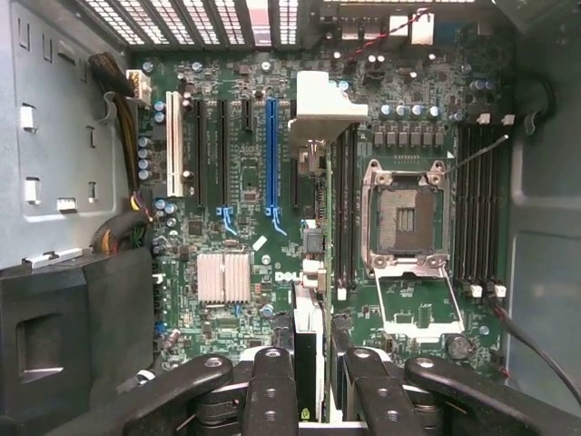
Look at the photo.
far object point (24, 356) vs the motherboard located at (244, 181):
The motherboard located at (244, 181).
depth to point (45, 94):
20.2cm.
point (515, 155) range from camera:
30.8cm.
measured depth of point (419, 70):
30.3cm.
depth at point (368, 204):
30.8cm.
